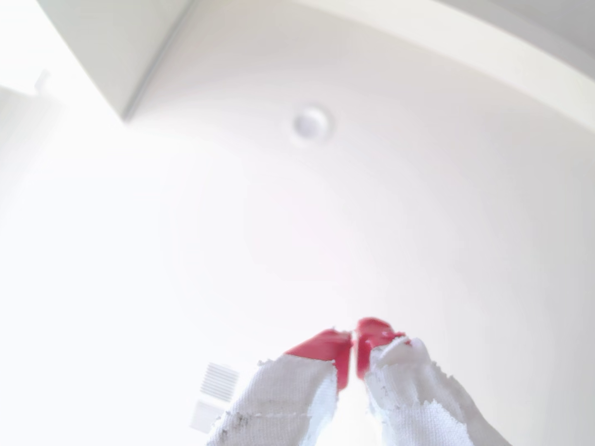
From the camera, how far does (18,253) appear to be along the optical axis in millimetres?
254

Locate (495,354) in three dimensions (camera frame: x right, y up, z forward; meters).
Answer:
(0.104, -0.069, 0.244)

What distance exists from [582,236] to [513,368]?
87 millimetres

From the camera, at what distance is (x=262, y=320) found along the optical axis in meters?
0.248

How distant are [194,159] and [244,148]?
0.027 m

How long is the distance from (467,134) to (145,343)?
204 mm

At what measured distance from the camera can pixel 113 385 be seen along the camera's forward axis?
243 millimetres

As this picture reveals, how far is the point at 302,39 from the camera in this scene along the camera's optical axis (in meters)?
0.269

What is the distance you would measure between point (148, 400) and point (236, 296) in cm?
7.4

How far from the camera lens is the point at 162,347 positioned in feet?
0.807

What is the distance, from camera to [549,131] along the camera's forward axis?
26.3cm

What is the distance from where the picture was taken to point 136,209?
25.6cm

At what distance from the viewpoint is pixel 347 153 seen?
10.24 inches

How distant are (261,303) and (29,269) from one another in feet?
0.448

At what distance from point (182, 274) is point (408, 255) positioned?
114 mm

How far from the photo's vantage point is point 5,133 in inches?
10.36

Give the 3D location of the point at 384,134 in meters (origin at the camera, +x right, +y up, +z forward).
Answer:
(0.045, 0.046, 0.262)

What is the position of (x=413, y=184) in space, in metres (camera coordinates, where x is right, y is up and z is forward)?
(0.060, 0.020, 0.258)
